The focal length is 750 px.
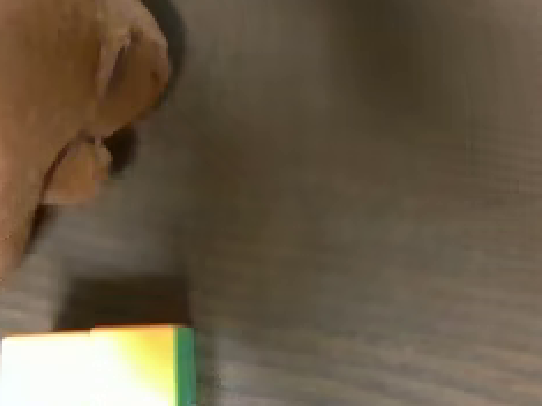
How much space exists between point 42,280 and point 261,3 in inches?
5.17

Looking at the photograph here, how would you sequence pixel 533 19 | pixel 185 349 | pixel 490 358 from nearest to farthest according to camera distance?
1. pixel 185 349
2. pixel 490 358
3. pixel 533 19

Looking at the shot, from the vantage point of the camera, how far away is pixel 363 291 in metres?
0.27

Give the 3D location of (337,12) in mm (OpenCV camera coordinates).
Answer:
(27, -75, 290)

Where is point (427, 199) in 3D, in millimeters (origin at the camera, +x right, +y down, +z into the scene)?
(59, -1, 276)

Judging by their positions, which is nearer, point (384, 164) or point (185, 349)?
point (185, 349)

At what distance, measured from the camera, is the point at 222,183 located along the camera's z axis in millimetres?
278

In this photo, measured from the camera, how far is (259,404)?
26.4 centimetres

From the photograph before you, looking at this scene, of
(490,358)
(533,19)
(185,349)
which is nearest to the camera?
(185,349)

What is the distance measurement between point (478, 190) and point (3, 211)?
0.538 ft

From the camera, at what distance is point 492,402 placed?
263 mm

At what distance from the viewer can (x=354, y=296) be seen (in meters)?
0.27

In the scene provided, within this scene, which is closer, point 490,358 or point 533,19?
point 490,358

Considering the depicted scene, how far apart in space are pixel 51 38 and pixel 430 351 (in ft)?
0.54

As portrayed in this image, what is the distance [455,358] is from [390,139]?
0.08 m

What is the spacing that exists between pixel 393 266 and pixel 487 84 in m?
0.08

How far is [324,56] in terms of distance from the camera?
286 mm

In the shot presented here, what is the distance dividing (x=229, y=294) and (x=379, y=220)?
0.06 metres

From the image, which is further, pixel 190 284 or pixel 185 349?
pixel 190 284

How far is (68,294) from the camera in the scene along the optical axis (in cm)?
27.1

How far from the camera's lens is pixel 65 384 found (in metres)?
0.21

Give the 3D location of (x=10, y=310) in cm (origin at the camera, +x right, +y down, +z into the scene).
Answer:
(-9.0, 3.7, 27.0)

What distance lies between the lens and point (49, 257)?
273 millimetres
